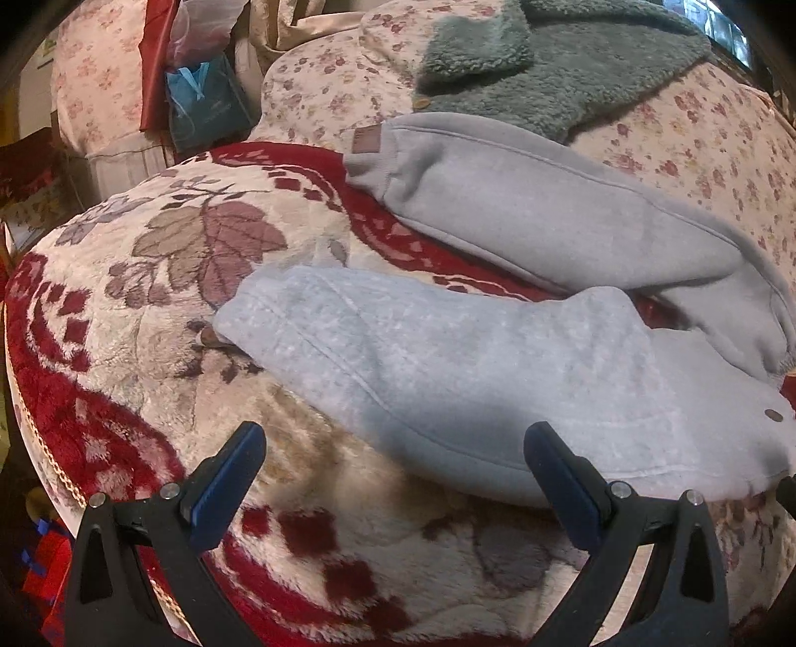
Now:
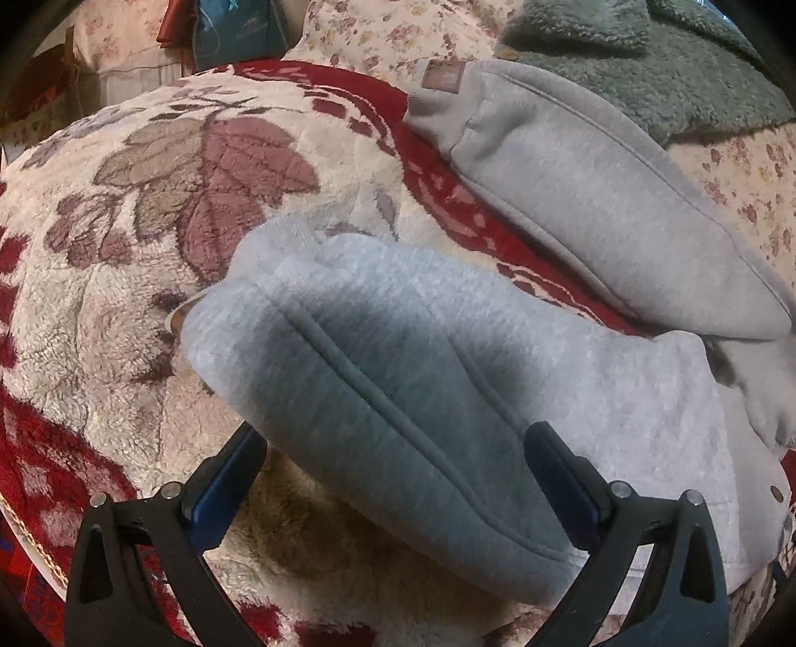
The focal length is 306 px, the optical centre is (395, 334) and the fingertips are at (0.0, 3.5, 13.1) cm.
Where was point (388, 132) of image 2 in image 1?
[335, 193]
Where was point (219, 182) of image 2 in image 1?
[219, 250]
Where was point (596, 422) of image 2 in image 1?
[506, 367]
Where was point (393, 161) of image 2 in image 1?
[340, 215]
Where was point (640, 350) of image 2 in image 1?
[546, 309]
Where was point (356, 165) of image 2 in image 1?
[311, 225]
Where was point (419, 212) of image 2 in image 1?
[363, 250]
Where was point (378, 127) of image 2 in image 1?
[326, 191]
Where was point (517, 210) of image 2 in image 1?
[441, 231]
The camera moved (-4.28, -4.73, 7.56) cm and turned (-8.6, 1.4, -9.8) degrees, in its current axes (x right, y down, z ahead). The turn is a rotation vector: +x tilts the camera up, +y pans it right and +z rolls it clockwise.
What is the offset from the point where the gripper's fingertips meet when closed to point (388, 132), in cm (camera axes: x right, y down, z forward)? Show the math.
Same point in image 1: (335, 193)
Lens distortion: too large to triangulate
Estimated depth ~ 24.9 cm
Right of the camera ~ -0.7 cm
Down from the camera ~ -19.5 cm
From the fingertips = (right, down, depth) - fingertips = (-0.7, -19.5, 24.9) - (0.0, 3.5, 13.1) = (-0.7, -23.0, 11.8) cm
Between the fingers? no
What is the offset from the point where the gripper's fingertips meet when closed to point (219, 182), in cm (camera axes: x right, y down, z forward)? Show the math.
Same point in image 1: (219, 250)
Lens distortion: too large to triangulate
Estimated depth ~ 14.3 cm
Right of the camera ~ -10.5 cm
Down from the camera ~ -9.0 cm
From the fingertips = (right, down, depth) - fingertips = (-10.5, -9.0, 14.3) - (0.0, 3.5, 13.1) = (-10.5, -12.5, 1.2) cm
Between the fingers? no
